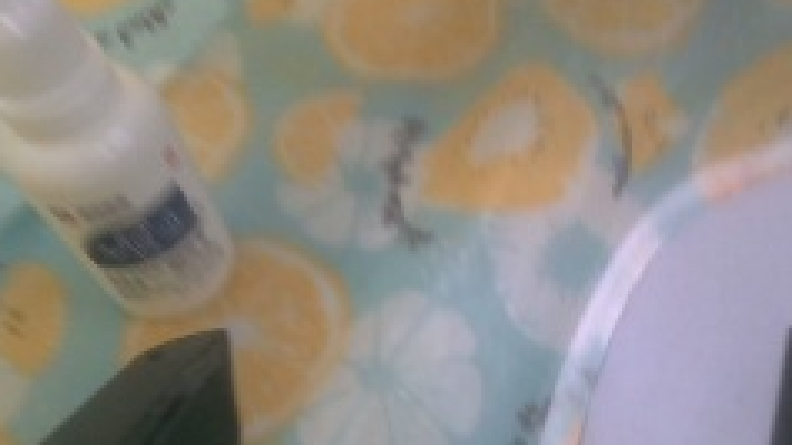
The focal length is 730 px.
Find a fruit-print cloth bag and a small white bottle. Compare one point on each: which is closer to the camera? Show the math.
Fruit-print cloth bag: at (476, 98), depth ≈ 19.3 cm
Small white bottle: at (98, 162), depth ≈ 12.7 cm
Comparison: 12.7 < 19.3
Closer to the camera: small white bottle
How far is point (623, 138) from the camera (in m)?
0.173
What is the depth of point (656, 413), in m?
0.152
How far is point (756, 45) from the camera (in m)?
0.179
